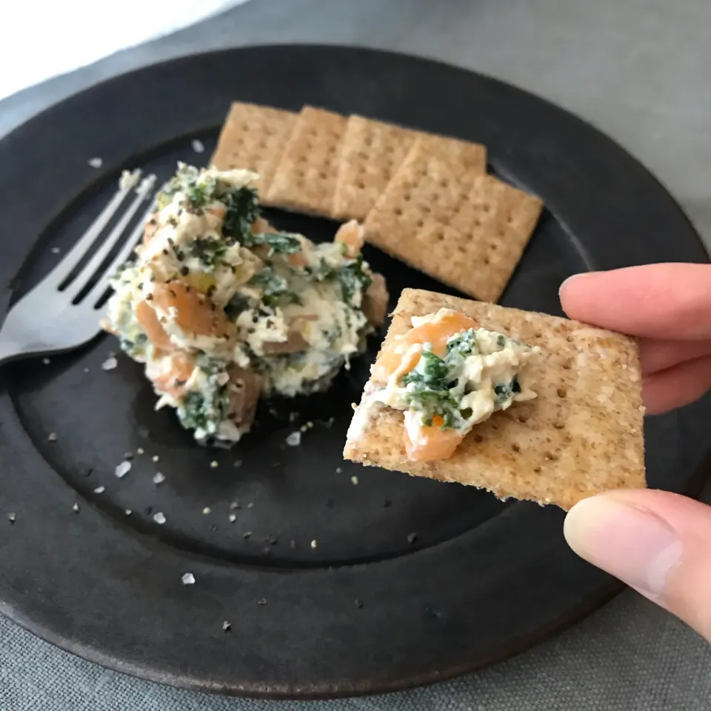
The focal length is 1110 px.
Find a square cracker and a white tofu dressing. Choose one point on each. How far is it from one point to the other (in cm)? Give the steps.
Square cracker: at (537, 429), depth ~ 22.9 cm
White tofu dressing: at (244, 299), depth ~ 29.2 cm
Offset in the image plane ~ 7.3 cm
Depth offset = 29.2 - 22.9 = 6.3 cm
Total distance = sqrt(offset in the image plane**2 + depth offset**2) = sqrt(7.3**2 + 6.3**2) = 9.6 cm
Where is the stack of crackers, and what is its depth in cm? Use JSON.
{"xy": [387, 189], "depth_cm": 33.1}
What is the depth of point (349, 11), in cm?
42.6
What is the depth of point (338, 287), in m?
0.304
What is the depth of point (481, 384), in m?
0.220
